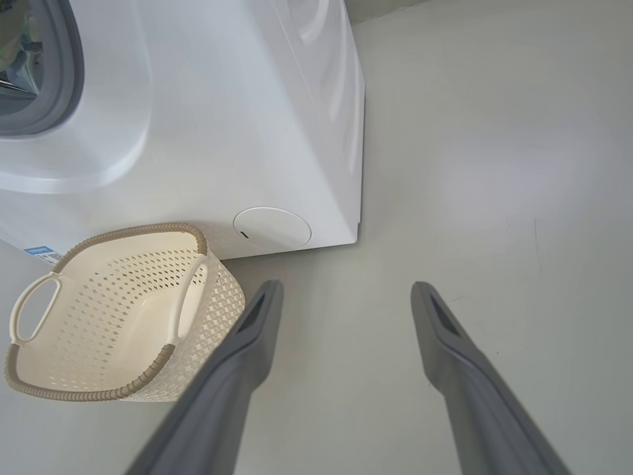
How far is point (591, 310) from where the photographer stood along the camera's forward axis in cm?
31.0

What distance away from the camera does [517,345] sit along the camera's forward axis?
0.318 m

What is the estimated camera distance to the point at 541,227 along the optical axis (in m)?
0.375

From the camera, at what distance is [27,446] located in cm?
48.2

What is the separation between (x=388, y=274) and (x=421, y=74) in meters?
0.445

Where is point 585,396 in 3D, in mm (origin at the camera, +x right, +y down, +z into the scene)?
(247, 147, 275)

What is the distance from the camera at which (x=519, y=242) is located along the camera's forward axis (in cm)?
37.5

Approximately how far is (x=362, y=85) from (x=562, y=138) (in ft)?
1.110

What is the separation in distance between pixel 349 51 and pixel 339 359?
448 mm

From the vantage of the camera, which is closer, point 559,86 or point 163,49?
point 163,49

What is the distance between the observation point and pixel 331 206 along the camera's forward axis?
14.99 inches

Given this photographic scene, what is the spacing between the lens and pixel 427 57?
655 mm

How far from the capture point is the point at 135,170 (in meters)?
0.361

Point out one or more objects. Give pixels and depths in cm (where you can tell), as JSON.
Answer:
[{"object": "white washer", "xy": [231, 119], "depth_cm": 29.1}, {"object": "cream basket", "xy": [86, 394]}]

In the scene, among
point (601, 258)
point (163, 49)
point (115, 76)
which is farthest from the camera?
point (601, 258)

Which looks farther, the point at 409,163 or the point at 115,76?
the point at 409,163

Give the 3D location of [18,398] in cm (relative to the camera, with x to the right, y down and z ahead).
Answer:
(-49.4, 26.7, 54.1)

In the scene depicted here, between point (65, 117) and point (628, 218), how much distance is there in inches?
24.47
